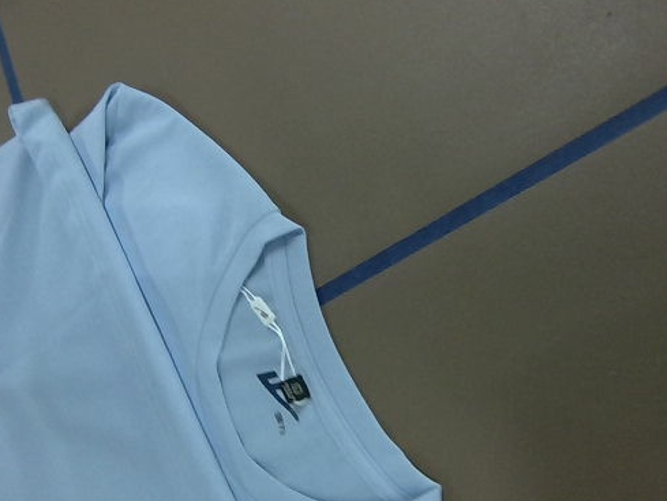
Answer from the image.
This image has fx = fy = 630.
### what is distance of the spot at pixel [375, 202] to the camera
34.8cm.

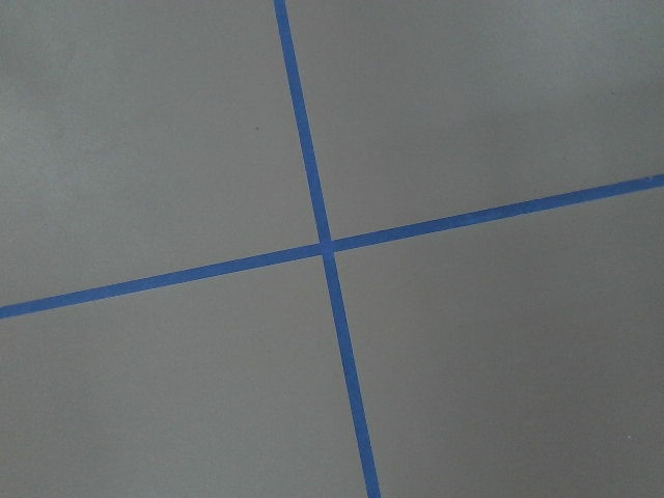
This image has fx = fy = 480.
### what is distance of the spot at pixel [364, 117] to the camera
40.8cm.

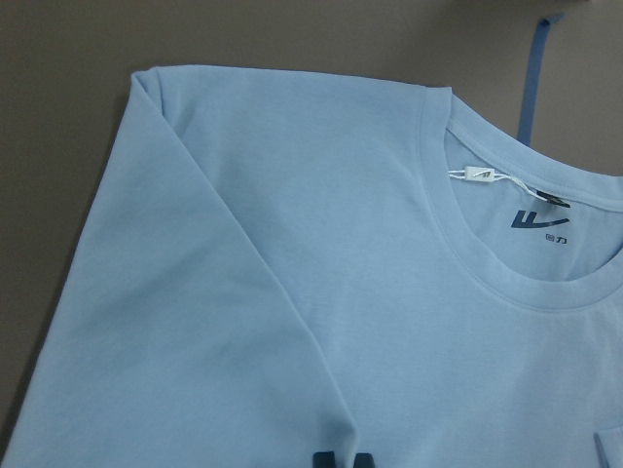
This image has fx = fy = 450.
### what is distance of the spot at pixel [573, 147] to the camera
29.5cm.

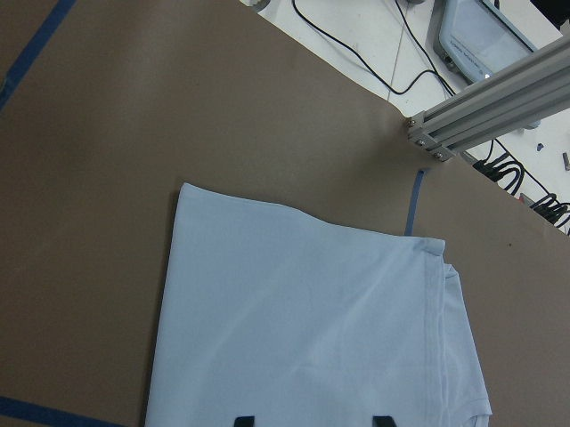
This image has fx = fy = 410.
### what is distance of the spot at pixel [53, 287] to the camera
28.5cm.

